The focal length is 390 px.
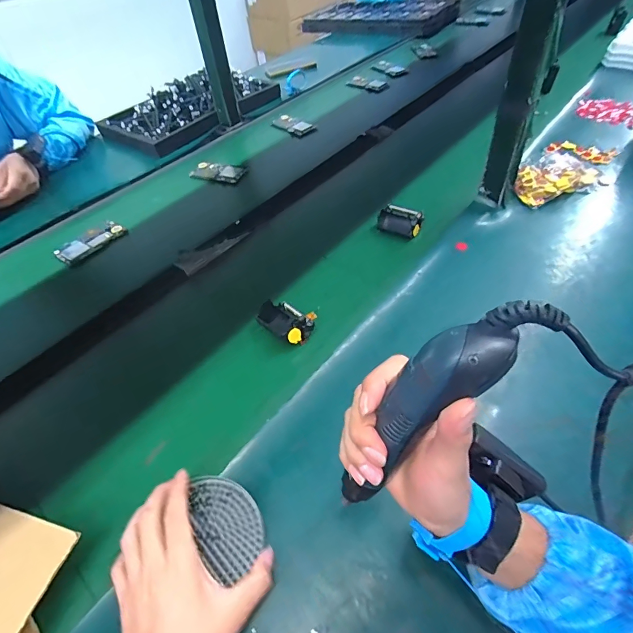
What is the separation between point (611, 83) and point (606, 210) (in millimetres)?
714

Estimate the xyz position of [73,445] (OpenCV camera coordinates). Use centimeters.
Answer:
(-35.1, 18.6, 56.8)

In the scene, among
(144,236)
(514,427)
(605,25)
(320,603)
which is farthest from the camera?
(605,25)

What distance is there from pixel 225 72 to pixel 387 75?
563mm

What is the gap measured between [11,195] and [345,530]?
922 mm

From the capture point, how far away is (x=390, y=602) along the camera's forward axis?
35.4 centimetres

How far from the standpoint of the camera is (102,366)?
1.969 ft

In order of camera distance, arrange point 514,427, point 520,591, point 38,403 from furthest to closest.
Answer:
point 38,403 > point 514,427 > point 520,591

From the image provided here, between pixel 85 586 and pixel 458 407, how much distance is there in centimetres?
40.8

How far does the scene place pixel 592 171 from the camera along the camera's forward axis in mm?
746

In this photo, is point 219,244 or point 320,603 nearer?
point 320,603

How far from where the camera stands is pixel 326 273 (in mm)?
665

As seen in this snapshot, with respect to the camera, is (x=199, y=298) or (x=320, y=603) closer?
(x=320, y=603)

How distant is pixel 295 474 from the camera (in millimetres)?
428

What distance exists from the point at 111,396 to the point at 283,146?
2.351 ft

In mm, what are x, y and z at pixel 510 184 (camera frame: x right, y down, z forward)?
(332, -226, 673)

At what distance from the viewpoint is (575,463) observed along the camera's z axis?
0.418 m

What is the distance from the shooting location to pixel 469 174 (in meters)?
0.697

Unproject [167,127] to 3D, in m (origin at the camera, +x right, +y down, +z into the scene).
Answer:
(-0.367, -0.467, 0.971)

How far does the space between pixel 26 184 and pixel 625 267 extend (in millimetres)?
1140

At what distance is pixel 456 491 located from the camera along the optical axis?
254mm

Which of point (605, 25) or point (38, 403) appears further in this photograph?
point (605, 25)

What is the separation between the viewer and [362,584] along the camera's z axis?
0.363m
